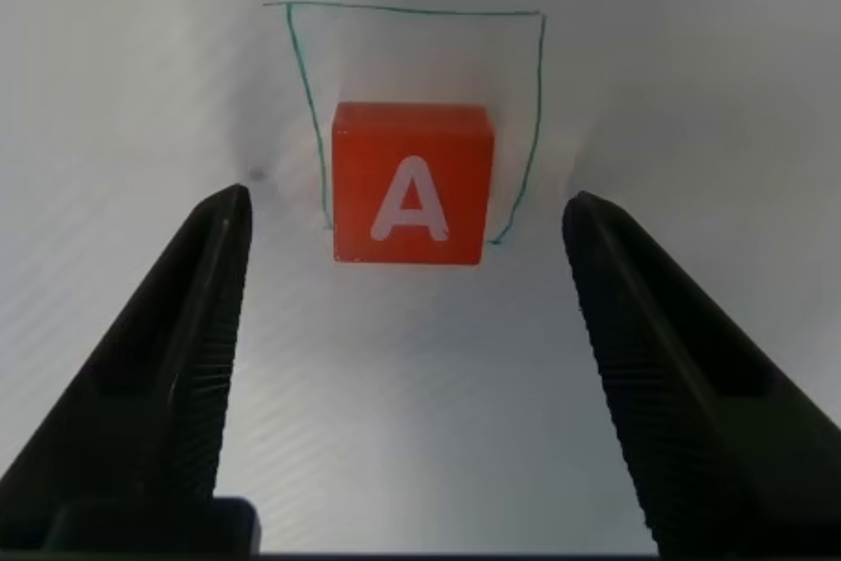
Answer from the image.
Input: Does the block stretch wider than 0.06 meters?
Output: no
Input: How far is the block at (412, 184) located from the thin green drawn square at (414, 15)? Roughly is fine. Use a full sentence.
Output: From the block to the thin green drawn square it is 0.03 meters.
